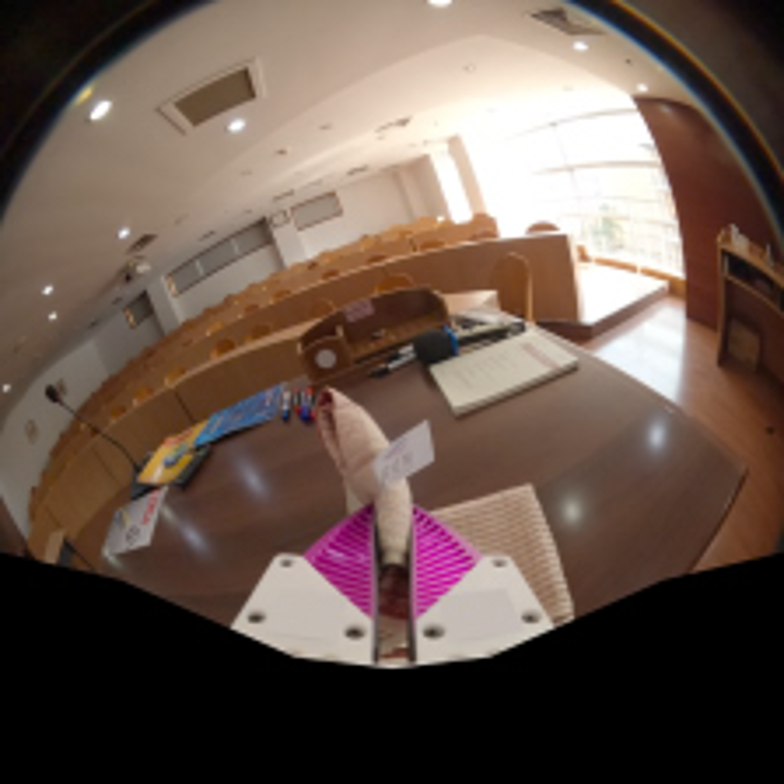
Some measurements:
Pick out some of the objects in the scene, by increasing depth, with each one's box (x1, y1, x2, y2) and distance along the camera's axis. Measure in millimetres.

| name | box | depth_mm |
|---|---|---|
| open notebook | [430, 329, 578, 416] | 540 |
| black microphone | [413, 322, 525, 364] | 653 |
| yellow booklet | [136, 420, 206, 486] | 721 |
| blue booklet | [196, 385, 284, 448] | 779 |
| wooden desk organizer | [298, 287, 448, 382] | 845 |
| wooden chair | [490, 252, 532, 322] | 1950 |
| wooden chair | [374, 273, 413, 294] | 2634 |
| wooden chair | [308, 298, 336, 318] | 2750 |
| wooden chair | [210, 340, 234, 360] | 3137 |

